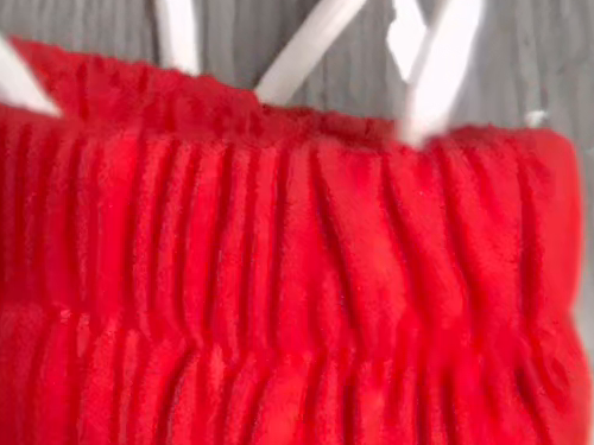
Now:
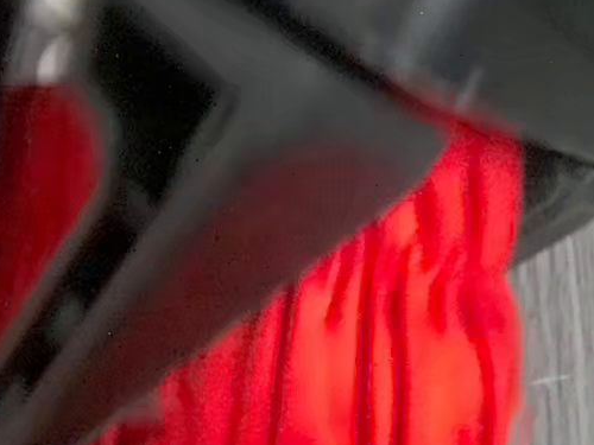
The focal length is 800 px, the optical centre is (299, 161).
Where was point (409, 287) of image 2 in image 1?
moved
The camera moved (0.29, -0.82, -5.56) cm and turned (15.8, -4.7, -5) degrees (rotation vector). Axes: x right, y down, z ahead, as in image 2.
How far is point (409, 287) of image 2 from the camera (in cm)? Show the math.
Match in image 1: it moved, so can't triangulate
Depth by eye ~ 7.5 cm
